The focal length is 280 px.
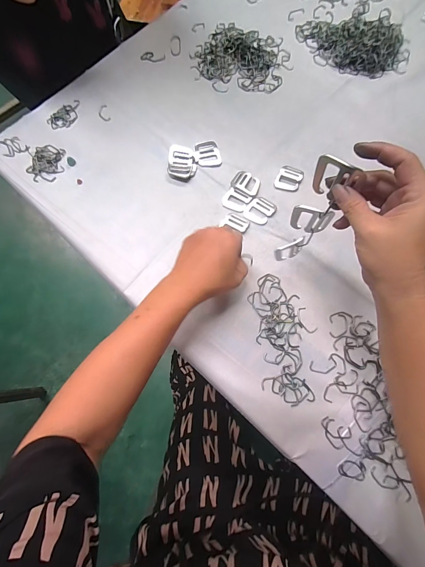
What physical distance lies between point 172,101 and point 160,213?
23.4cm

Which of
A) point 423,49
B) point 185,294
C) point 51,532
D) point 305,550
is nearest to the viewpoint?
point 51,532

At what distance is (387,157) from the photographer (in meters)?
0.232

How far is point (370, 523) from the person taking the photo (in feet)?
1.071

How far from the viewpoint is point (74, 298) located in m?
1.277

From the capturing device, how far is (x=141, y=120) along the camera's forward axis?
50.9 cm

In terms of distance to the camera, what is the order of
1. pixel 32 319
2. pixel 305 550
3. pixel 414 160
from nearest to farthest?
pixel 414 160 < pixel 305 550 < pixel 32 319

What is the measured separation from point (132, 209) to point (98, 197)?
64mm

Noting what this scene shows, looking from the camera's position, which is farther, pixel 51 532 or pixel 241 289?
pixel 241 289

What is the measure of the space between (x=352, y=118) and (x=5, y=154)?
0.623 meters

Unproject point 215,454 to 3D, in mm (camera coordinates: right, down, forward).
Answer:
(5, 294, 479)

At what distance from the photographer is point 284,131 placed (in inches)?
19.29

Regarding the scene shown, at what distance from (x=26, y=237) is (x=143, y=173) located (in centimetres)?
131.5

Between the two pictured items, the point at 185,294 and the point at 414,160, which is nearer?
the point at 414,160

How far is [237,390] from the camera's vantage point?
1.224ft

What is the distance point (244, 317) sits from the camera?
1.305 ft

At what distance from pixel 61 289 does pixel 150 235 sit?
1036 millimetres

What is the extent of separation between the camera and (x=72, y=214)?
458 millimetres

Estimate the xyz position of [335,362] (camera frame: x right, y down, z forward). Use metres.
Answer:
(0.167, 0.108, 0.378)

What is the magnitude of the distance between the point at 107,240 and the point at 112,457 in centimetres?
102.4

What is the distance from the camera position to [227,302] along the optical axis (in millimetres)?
402

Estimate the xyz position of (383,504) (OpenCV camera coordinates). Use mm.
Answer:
(203, 262, 332)

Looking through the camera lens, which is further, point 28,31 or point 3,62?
point 3,62
